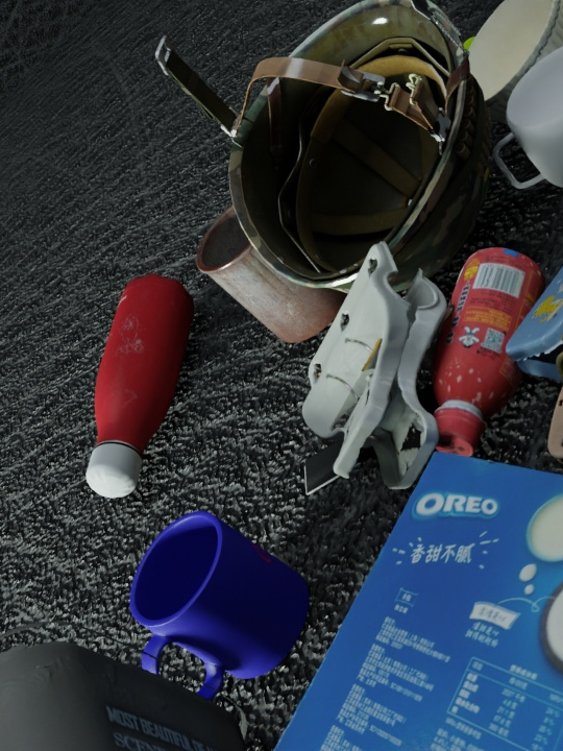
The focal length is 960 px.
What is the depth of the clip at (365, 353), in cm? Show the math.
Edge pixels: (371, 246), (354, 467)
True size across the view: about 14.2 cm
Size in pixels = sqrt((371 - 354)^2 + (467 - 246)^2) = 222 px
Depth = focal length * true size / size in pixels = 960 * 14.2 / 222 = 61.4 cm
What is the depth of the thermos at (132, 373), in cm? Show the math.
Edge pixels: (163, 277), (106, 498)
True size across the view: about 21.2 cm
Size in pixels = sqrt((163 - 106)^2 + (498 - 277)^2) = 228 px
Depth = focal length * true size / size in pixels = 960 * 21.2 / 228 = 89.3 cm
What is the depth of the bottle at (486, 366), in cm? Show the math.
Edge pixels: (509, 249), (454, 454)
True size across the view: about 13.6 cm
Size in pixels = sqrt((509 - 454)^2 + (454 - 249)^2) = 212 px
Depth = focal length * true size / size in pixels = 960 * 13.6 / 212 = 61.6 cm
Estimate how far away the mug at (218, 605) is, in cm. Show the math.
Edge pixels: (142, 557), (287, 655)
True size across the view: about 11.2 cm
Size in pixels = sqrt((287 - 142)^2 + (655 - 557)^2) = 175 px
Depth = focal length * true size / size in pixels = 960 * 11.2 / 175 = 61.4 cm
